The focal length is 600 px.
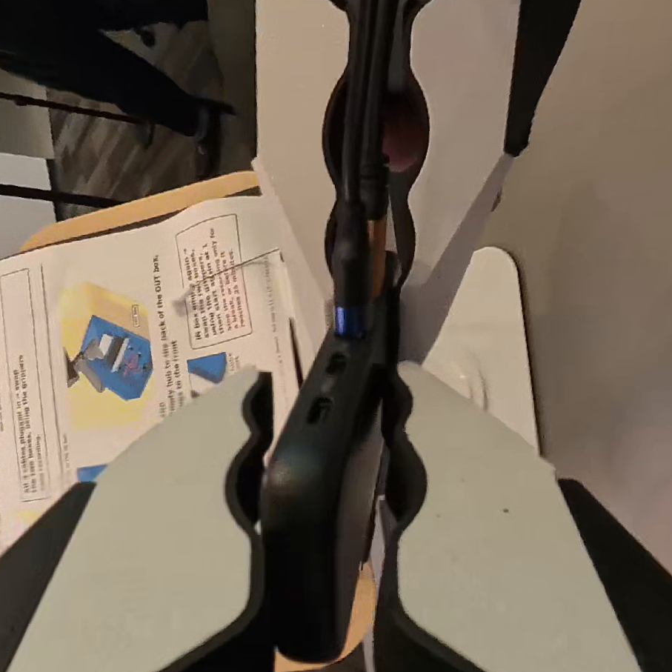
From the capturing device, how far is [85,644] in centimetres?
6.3

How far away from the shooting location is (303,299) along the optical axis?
0.165 m

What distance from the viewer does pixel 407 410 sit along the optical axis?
0.361 feet

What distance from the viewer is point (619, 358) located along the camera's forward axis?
1.321 ft

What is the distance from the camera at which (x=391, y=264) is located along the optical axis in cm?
15.4

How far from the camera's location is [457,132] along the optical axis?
0.153 m

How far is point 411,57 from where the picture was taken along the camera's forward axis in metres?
0.156

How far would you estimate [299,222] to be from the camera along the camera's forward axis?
0.524 feet
